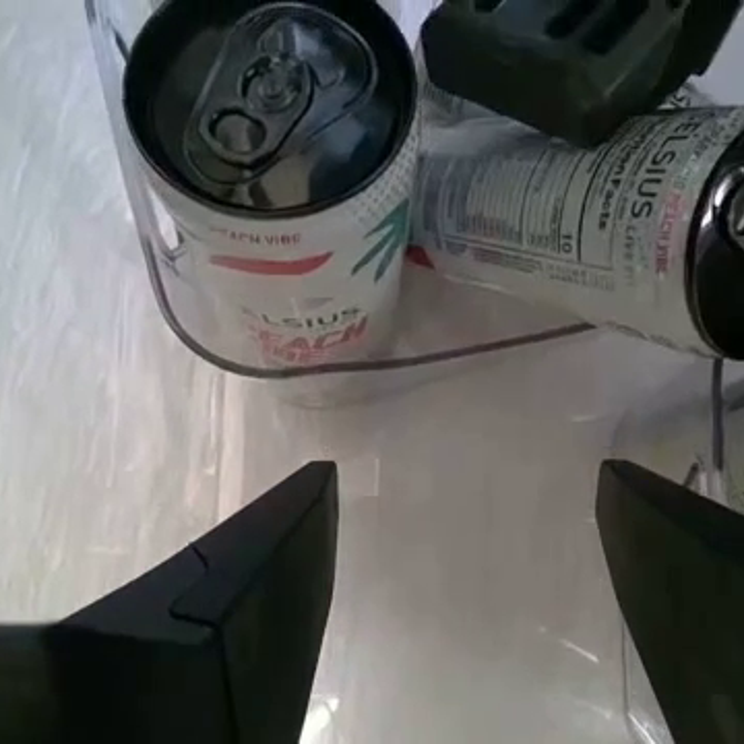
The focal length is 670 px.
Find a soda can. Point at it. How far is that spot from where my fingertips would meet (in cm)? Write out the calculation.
Where the fingertips would meet: pixel (474, 487), depth: about 10.9 cm
Soda can: pixel (269, 83), depth: about 12.7 cm
Forward = object depth - fingertip depth = 12.7 - 10.9 = 1.8 cm
Right of the fingertips: about -3.7 cm
Down from the fingertips: about -7.4 cm
Distance = sqrt(forward^2 + right^2 + down^2) = sqrt(1.8^2 + (-3.7)^2 + (-7.4)^2) = 8.5 cm
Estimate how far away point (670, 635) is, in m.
0.082
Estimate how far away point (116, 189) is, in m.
0.293
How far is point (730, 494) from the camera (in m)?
0.180
